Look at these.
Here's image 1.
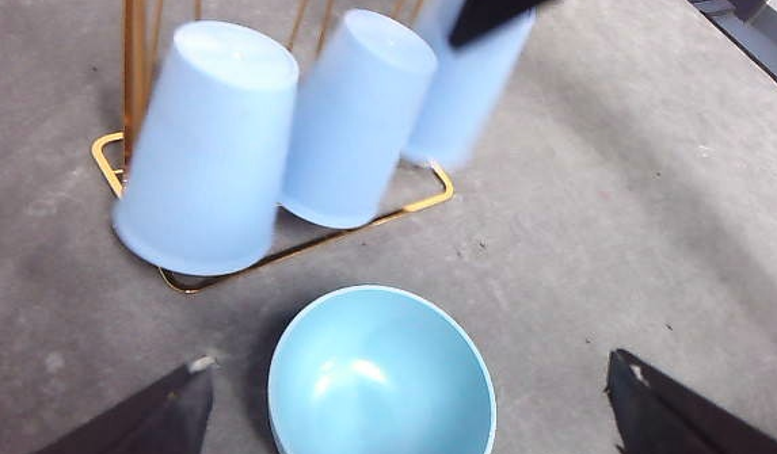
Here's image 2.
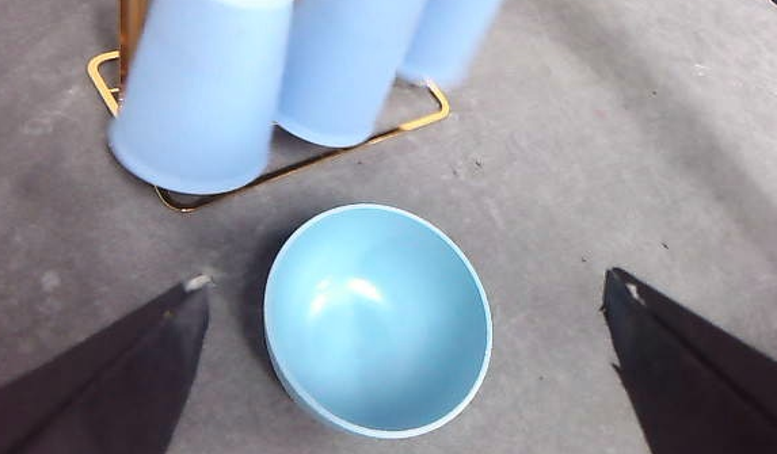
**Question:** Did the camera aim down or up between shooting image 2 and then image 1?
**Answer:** up

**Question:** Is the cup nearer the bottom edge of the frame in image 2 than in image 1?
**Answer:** no

